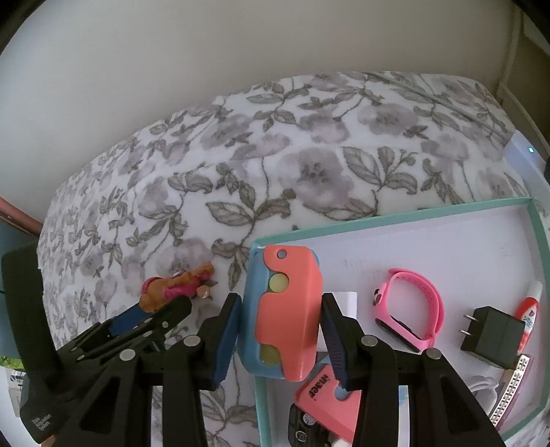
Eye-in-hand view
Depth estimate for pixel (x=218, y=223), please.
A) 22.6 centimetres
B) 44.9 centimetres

A) 22.6 centimetres

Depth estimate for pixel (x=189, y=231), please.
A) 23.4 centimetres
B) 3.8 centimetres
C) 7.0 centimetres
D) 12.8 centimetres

A) 23.4 centimetres

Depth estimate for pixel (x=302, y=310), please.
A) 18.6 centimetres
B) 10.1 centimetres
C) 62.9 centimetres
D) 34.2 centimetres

B) 10.1 centimetres

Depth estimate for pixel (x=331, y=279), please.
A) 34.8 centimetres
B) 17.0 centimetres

B) 17.0 centimetres

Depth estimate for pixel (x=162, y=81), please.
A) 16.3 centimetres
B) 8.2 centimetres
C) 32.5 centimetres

C) 32.5 centimetres

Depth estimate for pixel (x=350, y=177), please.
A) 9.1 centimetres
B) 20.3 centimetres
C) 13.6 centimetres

B) 20.3 centimetres

